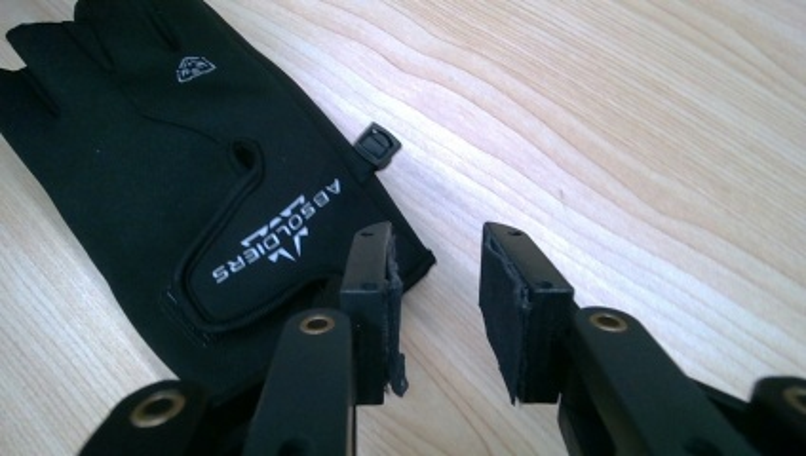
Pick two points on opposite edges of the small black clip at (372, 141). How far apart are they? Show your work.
Actual span ≈ 1.6 cm
Opposite edges: (362, 133), (390, 156)
Apparent span = sqrt((390 - 362)^2 + (156 - 133)^2) = 36 px
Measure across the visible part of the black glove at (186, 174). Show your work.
Actual span ≈ 9.5 cm
Opposite edges: (84, 245), (304, 94)
Apparent span = sqrt((304 - 84)^2 + (245 - 94)^2) = 267 px
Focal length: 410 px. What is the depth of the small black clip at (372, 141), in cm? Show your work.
Distance from the camera = focal length * actual span / apparent span = 410 * 1.6 / 36 = 18.2 cm
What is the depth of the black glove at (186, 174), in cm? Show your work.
Distance from the camera = focal length * actual span / apparent span = 410 * 9.5 / 267 = 14.6 cm
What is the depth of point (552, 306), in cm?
7.2
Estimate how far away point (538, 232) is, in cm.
17.2
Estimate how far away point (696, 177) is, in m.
0.18
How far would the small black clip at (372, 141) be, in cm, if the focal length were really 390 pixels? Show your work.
Distance from the camera = focal length * actual span / apparent span = 390 * 1.6 / 36 = 17.3 cm
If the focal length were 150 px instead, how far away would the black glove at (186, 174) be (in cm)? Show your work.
Distance from the camera = focal length * actual span / apparent span = 150 * 9.5 / 267 = 5.3 cm
